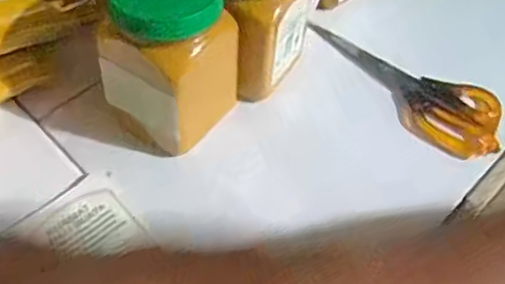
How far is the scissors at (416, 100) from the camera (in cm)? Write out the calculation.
Edges: (308, 28), (500, 101)
Real size across the line of sight ≈ 15.5 cm
Apparent size = √((500 - 308)² + (101 - 28)²) = 205 px
Focal length ≈ 590 px
Depth = focal length · real size / apparent size = 590 · 15.5 / 205 = 44.6 cm
